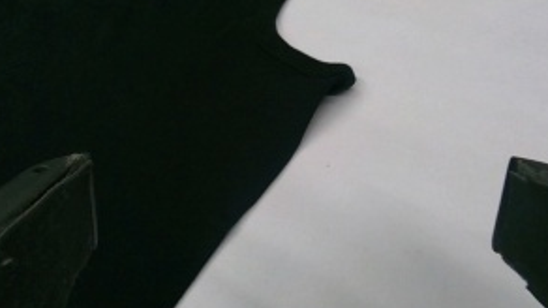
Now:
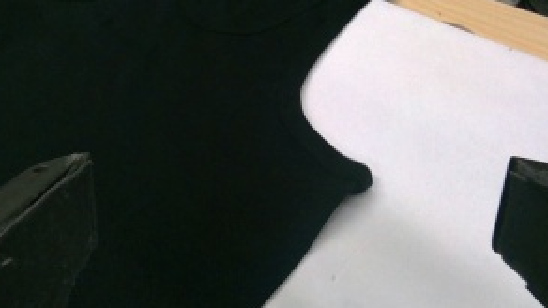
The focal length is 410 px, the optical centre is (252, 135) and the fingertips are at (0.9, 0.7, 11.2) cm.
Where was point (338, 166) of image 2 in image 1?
[318, 70]
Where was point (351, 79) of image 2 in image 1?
[325, 4]
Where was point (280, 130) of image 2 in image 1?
[259, 52]
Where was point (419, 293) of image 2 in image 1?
[417, 165]
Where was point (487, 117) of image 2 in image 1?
[462, 15]
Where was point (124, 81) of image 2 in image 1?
[101, 39]
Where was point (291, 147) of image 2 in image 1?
[271, 63]
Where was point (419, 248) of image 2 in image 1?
[411, 129]
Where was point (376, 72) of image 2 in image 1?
out of view
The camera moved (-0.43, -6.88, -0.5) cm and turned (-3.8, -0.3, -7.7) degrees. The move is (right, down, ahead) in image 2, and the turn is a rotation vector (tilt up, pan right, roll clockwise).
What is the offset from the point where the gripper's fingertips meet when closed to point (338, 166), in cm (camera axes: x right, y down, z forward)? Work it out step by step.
Match in image 1: (318, 70)
Lens distortion: small
With the camera's turn undone = (318, 70) rotated by (3.8, 0.3, 7.7) degrees = (331, 52)
Shift in y = 52 - 166 = -114 px
Pixels from centre = 52 - 135 = -83 px
Depth = (focal length * move down - pixels from centre * move ahead) / shift = (410 * (-6.88) - (-83) * (-0.5)) / (-114) = (-2820.8 - 41.5) / (-114) = -2862.3 / (-114) = 25.1 cm
Right of the camera = (x - centre x) * depth / focal length = (338 - 252) * 25.1 / 410 = 5.3 cm
Down from the camera = (y - centre y) * depth / focal length = (166 - 135) * 25.1 / 410 = 1.9 cm
From the fingertips = (right, down, depth) - fingertips = (5.3, 1.9, 25.1) - (0.9, 0.7, 11.2) = (4.4, 1.2, 13.9) cm
Between the fingers? no
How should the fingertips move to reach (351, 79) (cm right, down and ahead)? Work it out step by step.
Match in image 1: (325, 4)
Lens distortion: small
With the camera's turn undone = (325, 4) rotated by (3.8, 0.3, 7.7) degrees = (348, -15)
Shift in y = -15 - 79 = -94 px
Pixels from centre = -15 - 135 = -150 px
Depth = (focal length * move down - pixels from centre * move ahead) / shift = (410 * (-6.88) - (-150) * (-0.5)) / (-94) = (-2820.8 - 75) / (-94) = -2895.8 / (-94) = 30.8 cm
Right of the camera = (x - centre x) * depth / focal length = (351 - 252) * 30.8 / 410 = 7.4 cm
Down from the camera = (y - centre y) * depth / focal length = (79 - 135) * 30.8 / 410 = -4.2 cm
From the fingertips = (right, down, depth) - fingertips = (7.4, -4.2, 30.8) - (0.9, 0.7, 11.2) = (6.5, -4.9, 19.6) cm
Between the fingers? no
